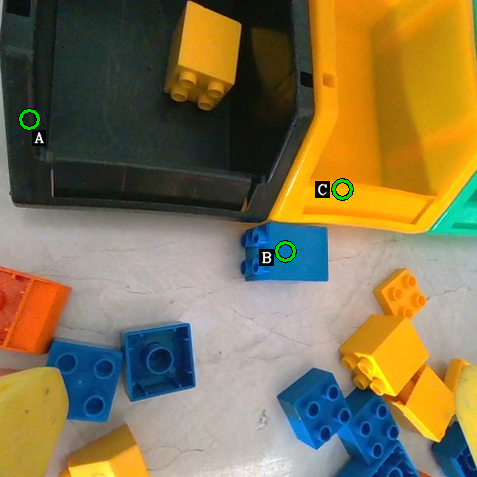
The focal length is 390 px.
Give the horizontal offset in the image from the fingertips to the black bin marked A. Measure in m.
left by 0.083
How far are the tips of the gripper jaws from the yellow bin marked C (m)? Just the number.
0.146
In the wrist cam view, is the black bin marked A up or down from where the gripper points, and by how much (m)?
up by 0.050
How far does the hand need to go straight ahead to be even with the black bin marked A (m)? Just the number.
0.077
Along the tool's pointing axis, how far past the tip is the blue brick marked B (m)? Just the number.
0.121
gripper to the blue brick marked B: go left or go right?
right
